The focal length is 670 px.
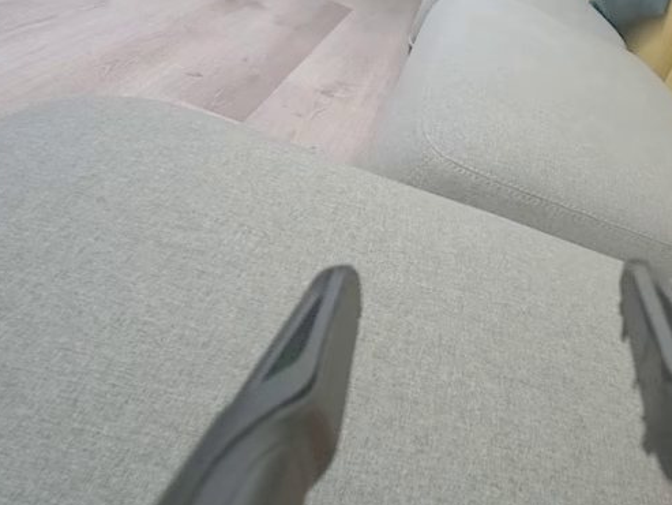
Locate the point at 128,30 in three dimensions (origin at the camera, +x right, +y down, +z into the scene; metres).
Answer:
(-0.446, -0.489, 1.570)

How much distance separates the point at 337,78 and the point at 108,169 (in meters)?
1.40

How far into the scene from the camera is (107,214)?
366 millimetres

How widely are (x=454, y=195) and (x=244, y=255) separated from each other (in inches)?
13.70

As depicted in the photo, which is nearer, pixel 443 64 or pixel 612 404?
pixel 612 404

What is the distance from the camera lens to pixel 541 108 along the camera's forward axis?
0.79 metres

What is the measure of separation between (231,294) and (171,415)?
0.08 metres

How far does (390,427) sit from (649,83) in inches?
47.20

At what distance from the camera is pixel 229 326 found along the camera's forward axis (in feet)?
1.02

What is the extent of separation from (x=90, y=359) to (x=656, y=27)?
182.2 cm

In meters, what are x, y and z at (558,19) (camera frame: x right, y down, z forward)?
(0.491, -0.525, 1.417)

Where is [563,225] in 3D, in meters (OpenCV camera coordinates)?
(0.230, -0.027, 0.652)

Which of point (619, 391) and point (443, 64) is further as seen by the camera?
point (443, 64)

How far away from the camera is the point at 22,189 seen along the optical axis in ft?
1.23

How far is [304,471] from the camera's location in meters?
0.08

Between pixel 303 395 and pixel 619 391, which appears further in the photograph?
pixel 619 391

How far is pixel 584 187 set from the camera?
66.8 centimetres

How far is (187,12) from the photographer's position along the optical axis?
1794 millimetres

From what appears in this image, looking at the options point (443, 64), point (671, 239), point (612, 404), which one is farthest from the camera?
point (443, 64)

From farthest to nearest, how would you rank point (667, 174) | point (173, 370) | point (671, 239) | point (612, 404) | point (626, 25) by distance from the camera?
1. point (626, 25)
2. point (667, 174)
3. point (671, 239)
4. point (612, 404)
5. point (173, 370)

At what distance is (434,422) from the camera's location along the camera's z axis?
0.947 ft

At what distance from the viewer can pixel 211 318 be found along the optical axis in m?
0.31

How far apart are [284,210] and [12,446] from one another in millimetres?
200
